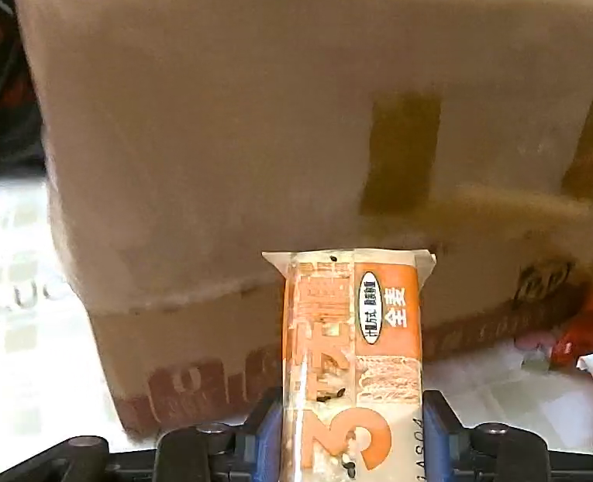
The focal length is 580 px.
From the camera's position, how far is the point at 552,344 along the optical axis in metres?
0.336

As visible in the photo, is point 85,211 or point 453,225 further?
point 453,225

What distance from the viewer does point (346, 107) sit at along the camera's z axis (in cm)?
20.5

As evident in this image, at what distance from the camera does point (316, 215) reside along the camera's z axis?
233 mm

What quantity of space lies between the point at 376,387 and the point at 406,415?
11 mm

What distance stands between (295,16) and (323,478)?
0.138m

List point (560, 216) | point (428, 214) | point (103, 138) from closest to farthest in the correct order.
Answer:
1. point (103, 138)
2. point (428, 214)
3. point (560, 216)

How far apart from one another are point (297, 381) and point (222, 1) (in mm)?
114

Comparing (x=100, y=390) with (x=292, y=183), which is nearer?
(x=292, y=183)

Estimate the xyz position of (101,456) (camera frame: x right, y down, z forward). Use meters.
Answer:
(-0.034, 0.035, 0.088)

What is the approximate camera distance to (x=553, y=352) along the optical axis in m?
0.321

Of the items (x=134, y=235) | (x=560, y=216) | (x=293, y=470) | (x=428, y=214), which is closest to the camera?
(x=293, y=470)

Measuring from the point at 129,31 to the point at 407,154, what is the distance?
0.121 metres

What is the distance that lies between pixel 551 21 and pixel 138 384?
0.809 feet

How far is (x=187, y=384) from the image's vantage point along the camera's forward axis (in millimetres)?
274

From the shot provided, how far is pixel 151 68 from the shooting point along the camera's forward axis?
17.3 centimetres

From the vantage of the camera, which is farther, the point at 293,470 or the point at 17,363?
the point at 17,363

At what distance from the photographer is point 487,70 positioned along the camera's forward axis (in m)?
0.215

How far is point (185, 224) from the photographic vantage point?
214 mm

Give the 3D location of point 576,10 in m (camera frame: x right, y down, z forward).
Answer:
(0.114, -0.099, 0.207)

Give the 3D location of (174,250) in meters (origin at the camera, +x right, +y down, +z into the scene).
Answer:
(-0.048, 0.004, 0.221)

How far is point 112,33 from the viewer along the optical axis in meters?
0.161

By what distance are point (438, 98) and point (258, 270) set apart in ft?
0.336
